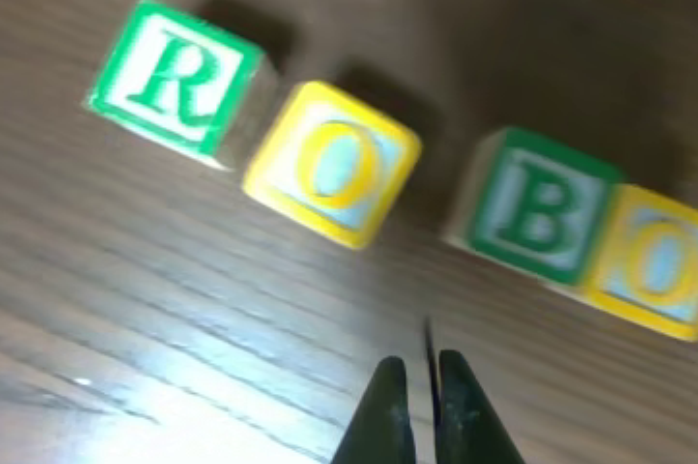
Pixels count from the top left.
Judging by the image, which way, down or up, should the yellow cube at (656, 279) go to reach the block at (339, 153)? Up
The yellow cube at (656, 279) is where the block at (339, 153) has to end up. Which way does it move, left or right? Right
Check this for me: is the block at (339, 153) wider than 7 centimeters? No
